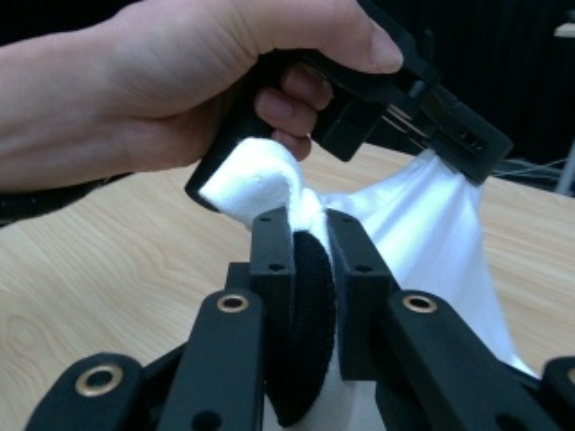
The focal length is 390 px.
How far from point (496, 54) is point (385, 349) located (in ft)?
6.931

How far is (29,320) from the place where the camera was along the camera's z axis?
29.9 centimetres

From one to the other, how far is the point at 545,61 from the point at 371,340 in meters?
2.095

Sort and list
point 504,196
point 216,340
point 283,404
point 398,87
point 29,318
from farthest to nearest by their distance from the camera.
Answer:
point 504,196 → point 29,318 → point 398,87 → point 283,404 → point 216,340

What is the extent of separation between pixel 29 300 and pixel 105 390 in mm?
333

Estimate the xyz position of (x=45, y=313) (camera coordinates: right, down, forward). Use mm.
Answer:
(-197, 80, 305)

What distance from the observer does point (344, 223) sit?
0.330ft

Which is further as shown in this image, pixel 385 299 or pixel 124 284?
pixel 124 284

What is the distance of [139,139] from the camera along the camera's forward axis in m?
0.152

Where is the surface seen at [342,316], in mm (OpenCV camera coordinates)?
(11, 21, 81)

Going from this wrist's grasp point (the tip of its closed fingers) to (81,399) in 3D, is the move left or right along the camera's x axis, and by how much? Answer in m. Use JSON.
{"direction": "left", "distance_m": 0.029}

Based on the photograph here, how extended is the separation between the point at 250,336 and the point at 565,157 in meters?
2.166

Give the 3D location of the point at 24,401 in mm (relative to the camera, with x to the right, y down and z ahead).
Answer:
(-170, 120, 241)

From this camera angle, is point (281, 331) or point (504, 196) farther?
point (504, 196)

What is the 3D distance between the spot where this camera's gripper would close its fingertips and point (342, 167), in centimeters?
41.3

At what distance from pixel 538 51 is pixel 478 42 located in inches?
9.44

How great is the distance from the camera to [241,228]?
0.400 m

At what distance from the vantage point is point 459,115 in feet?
0.595

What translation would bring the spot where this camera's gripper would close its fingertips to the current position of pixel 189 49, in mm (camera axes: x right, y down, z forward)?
(-36, -64, 20)

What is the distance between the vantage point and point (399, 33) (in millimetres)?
152

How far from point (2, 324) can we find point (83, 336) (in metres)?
0.074

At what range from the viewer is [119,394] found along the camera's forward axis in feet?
0.167

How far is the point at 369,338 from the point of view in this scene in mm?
79

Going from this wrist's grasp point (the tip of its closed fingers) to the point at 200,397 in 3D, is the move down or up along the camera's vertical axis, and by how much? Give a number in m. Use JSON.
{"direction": "down", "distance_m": 0.017}

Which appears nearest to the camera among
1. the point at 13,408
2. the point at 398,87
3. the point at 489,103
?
the point at 398,87

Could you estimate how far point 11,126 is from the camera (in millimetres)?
138

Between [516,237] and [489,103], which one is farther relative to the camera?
[489,103]
